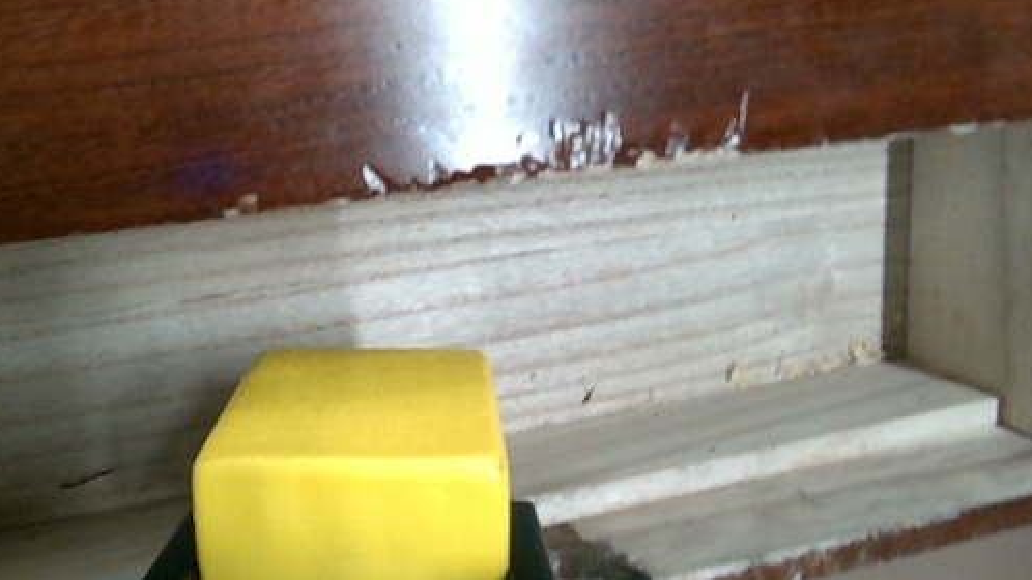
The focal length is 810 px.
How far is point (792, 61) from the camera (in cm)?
14.9
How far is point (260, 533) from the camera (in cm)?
12.9
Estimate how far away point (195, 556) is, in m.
0.13
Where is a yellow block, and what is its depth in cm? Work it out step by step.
Pixel: (349, 473)
Edges: (197, 534), (508, 534)
Apparent size = 508 - 197 = 311 px
Physical size ≈ 5.0 cm
Depth = focal length · physical size / apparent size = 810 · 5.0 / 311 = 13.0 cm
